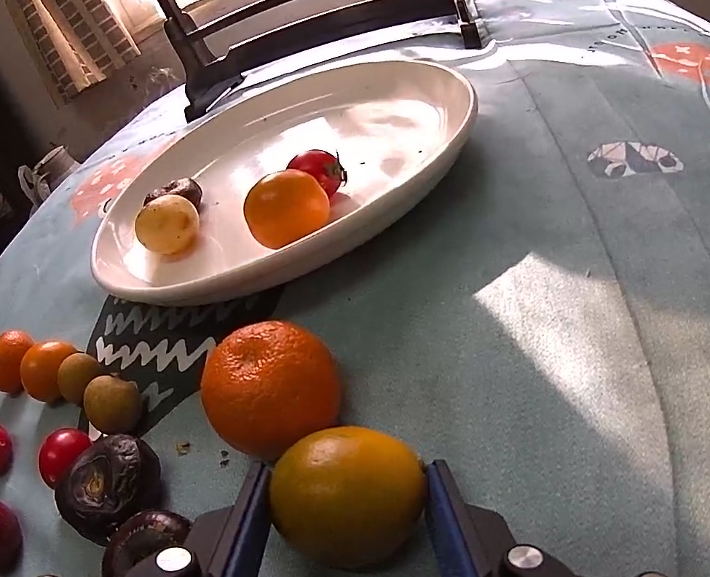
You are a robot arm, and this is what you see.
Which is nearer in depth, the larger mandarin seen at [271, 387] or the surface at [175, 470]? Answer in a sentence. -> Weighing the larger mandarin seen at [271, 387] against the surface at [175, 470] for camera distance, the nearer is the larger mandarin seen at [271, 387].
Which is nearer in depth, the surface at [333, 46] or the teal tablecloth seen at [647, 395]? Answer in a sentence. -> Weighing the surface at [333, 46] against the teal tablecloth seen at [647, 395] for camera distance, the nearer is the teal tablecloth seen at [647, 395].
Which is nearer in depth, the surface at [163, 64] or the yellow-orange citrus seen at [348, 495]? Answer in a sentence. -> Weighing the surface at [163, 64] against the yellow-orange citrus seen at [348, 495] for camera distance, the nearer is the yellow-orange citrus seen at [348, 495].
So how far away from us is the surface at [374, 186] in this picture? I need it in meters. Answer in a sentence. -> The distance between the lens and the surface at [374, 186] is 0.236m.
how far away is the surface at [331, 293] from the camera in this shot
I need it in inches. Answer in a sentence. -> The distance between the lens and the surface at [331, 293] is 7.6in.
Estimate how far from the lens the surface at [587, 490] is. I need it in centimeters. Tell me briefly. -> The depth of the surface at [587, 490] is 9.7cm.
